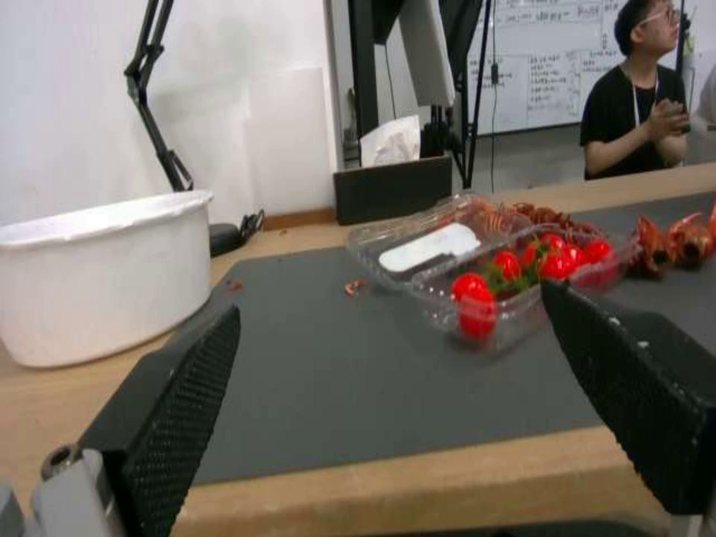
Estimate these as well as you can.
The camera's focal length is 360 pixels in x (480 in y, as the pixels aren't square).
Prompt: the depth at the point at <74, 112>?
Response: Approximately 73.5 cm.

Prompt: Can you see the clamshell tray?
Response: Yes.

